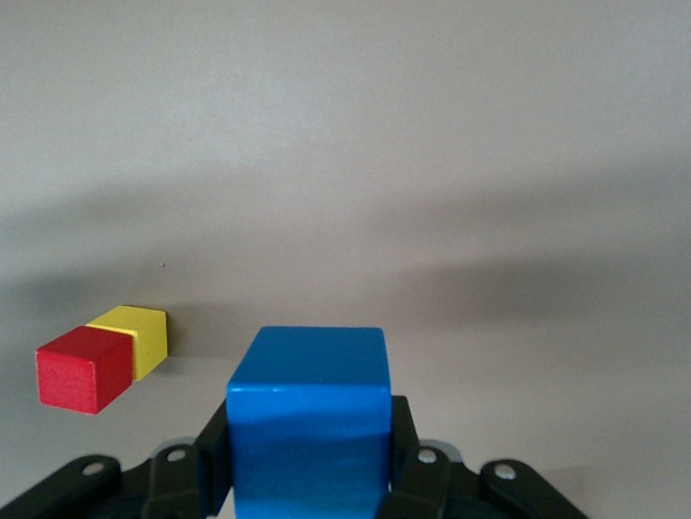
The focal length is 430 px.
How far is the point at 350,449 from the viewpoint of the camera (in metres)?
0.128

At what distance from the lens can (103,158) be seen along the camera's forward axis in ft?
1.247

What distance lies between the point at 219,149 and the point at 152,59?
90mm

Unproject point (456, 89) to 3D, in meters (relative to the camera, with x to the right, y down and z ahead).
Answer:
(0.086, -0.131, 0.330)

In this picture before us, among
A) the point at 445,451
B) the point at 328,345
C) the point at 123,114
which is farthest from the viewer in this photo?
the point at 123,114

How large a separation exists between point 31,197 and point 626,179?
51.6cm

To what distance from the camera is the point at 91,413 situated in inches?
12.88

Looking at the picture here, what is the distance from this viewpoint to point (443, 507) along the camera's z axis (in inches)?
3.80

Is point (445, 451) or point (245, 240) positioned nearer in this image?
point (445, 451)

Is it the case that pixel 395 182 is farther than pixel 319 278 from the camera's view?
No

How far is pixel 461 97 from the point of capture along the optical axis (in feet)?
1.086

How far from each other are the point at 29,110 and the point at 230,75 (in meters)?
0.189

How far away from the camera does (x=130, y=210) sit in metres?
0.389

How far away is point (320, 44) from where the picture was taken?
335mm

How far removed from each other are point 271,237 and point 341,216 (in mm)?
65

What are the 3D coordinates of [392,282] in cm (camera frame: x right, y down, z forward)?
(4.1, 2.0, 37.5)

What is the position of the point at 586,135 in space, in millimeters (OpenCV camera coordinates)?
(185, -95, 326)

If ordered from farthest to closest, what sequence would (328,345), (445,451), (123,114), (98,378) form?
1. (123,114)
2. (98,378)
3. (328,345)
4. (445,451)

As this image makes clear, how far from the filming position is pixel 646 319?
0.354 meters

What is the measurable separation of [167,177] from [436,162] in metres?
0.232

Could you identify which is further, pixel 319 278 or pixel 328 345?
pixel 319 278

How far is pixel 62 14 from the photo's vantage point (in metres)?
0.354

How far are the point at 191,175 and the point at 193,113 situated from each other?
0.170ft
